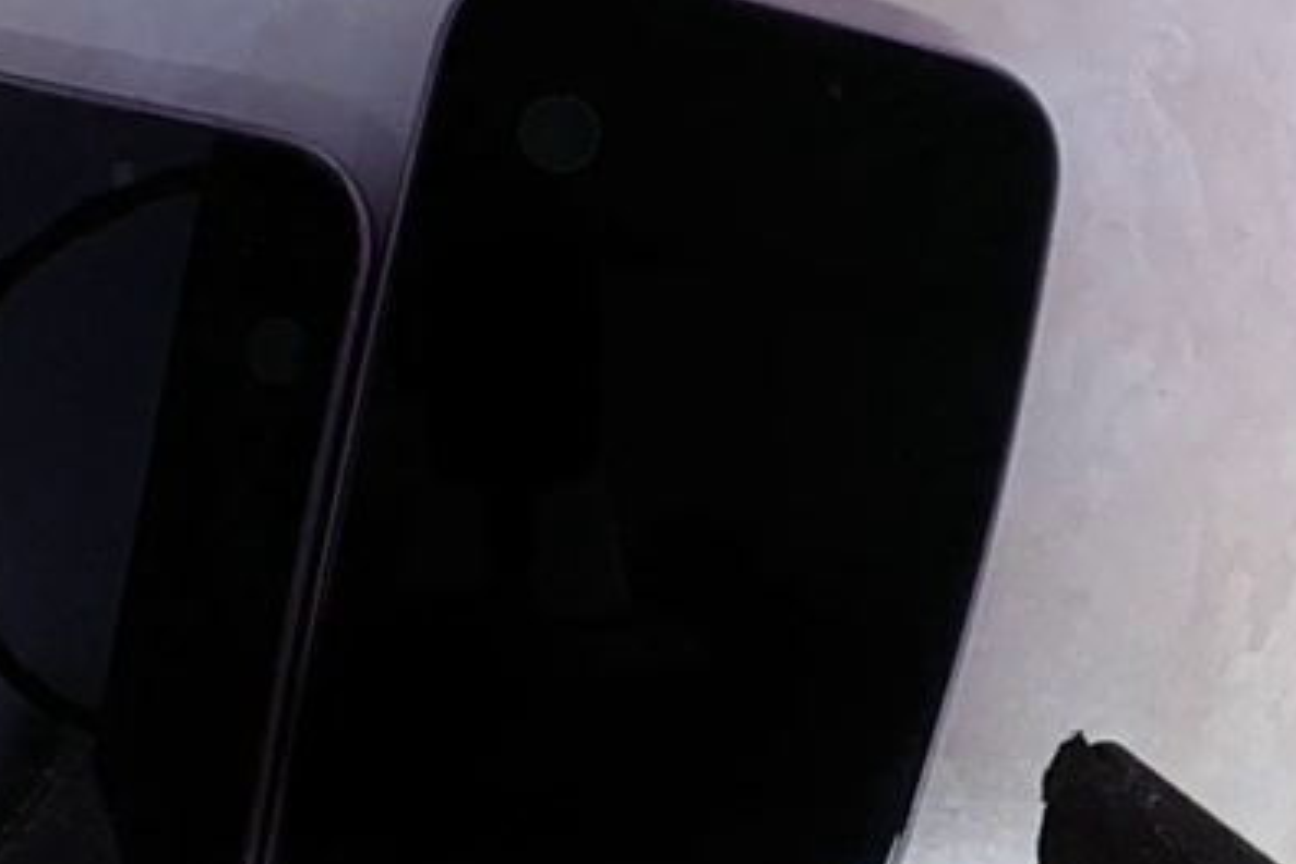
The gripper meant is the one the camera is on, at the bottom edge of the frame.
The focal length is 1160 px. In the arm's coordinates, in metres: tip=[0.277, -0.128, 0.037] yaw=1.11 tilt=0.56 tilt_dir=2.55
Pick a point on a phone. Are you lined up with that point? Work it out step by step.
Phone: pixel (688, 404)
Where the gripper would land: (554, 759)
Gap right in the image ≈ 0.015 m
Gap up in the image ≈ 0.038 m
Image right, in the arm's axes = (cos(yaw), sin(yaw)) = (cos(1.11), sin(1.11)) = (0.445, 0.896)
Image up, in the arm's axes = (-sin(yaw), cos(yaw)) = (-0.896, 0.445)
Move = gap right × image right + gap up × image up = 0.015 × (0.445, 0.896) + 0.038 × (-0.896, 0.445) = (-0.027, 0.030) m
New position = tip + move = (0.277, -0.128) + (-0.027, 0.030) = (0.250, -0.098) m
Length of the move = √((-0.027)² + 0.030²) = 0.040 m
Lined up (within 0.02 m)? 0.040 ≥ 0.02, so no
